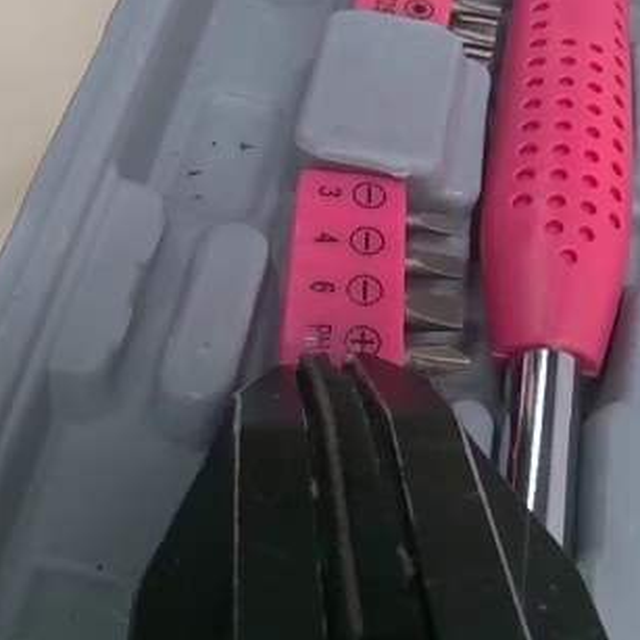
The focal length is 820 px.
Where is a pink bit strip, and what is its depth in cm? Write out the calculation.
Position in the image: (351, 282)
Edges: (290, 266), (405, 266)
Size in the image = 405 - 290 = 115 px
Real size ≈ 1.5 cm
Depth = focal length × real size / size in the image = 820 × 1.5 / 115 = 10.7 cm
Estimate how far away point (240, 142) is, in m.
0.134
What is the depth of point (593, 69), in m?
0.128
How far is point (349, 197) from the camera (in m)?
0.114
